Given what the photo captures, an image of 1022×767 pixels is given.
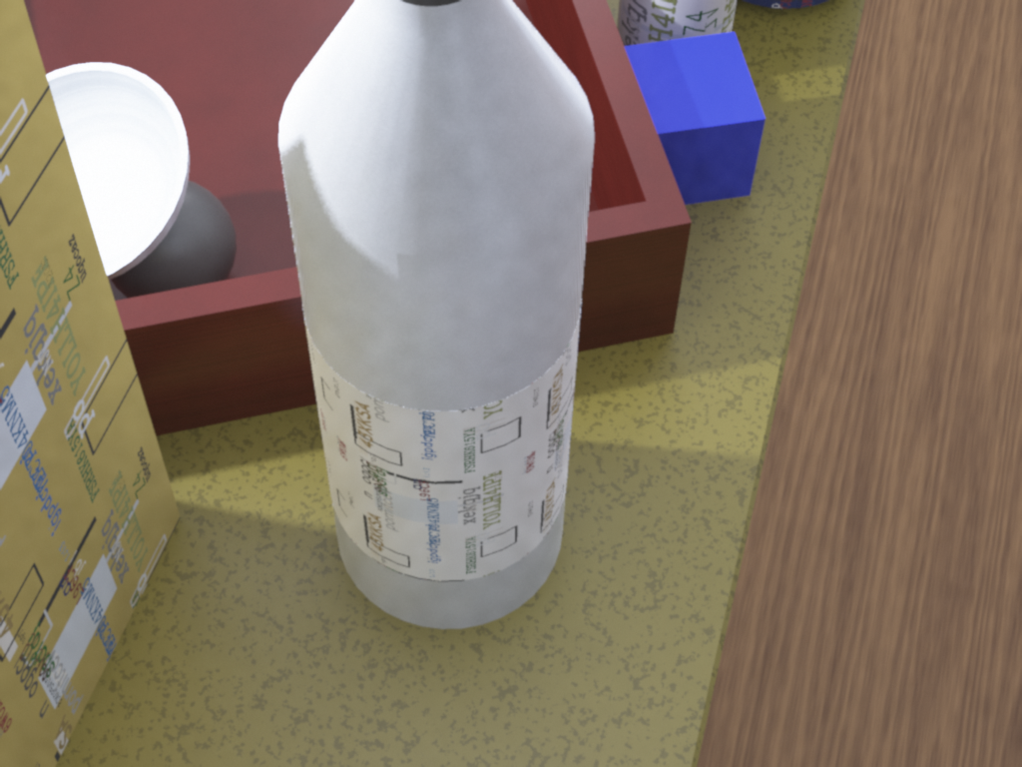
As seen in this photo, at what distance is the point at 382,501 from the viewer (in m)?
0.587

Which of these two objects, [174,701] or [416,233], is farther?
[174,701]

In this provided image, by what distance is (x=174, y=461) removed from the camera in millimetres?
697

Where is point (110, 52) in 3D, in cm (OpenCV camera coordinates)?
(-18.6, -15.4, 81.2)

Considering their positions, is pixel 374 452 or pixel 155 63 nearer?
pixel 374 452

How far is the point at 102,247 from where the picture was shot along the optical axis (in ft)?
2.257

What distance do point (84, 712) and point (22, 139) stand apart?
0.829 ft

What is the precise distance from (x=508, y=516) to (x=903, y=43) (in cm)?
130.6

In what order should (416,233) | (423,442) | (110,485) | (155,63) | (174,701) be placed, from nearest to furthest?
(416,233) → (423,442) → (110,485) → (174,701) → (155,63)

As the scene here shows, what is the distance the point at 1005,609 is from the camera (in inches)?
56.48

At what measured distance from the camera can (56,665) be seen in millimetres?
601

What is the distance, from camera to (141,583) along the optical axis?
66.0 cm

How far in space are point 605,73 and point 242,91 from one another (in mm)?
184

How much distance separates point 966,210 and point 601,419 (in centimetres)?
104.5

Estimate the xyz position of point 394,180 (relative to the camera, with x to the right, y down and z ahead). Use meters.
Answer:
(-0.030, -0.053, 0.455)

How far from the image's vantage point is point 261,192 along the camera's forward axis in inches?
30.25

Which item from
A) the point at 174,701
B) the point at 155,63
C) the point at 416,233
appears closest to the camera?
the point at 416,233

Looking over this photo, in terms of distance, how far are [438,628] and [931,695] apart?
833 mm

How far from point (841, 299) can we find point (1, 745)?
1.148 metres

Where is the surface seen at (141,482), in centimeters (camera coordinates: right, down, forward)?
(-13.3, 3.6, 63.0)

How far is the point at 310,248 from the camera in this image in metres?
0.490

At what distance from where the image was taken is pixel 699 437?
2.318 feet
